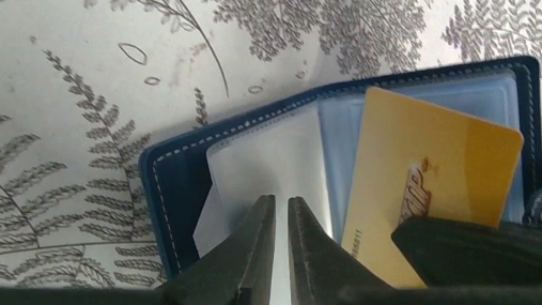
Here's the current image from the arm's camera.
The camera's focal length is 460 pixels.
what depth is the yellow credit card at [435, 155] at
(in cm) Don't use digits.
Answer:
fifteen centimetres
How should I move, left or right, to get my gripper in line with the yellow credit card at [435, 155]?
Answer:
right
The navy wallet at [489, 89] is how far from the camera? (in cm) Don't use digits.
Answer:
sixteen centimetres
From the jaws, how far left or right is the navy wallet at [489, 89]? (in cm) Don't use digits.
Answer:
right: seven centimetres
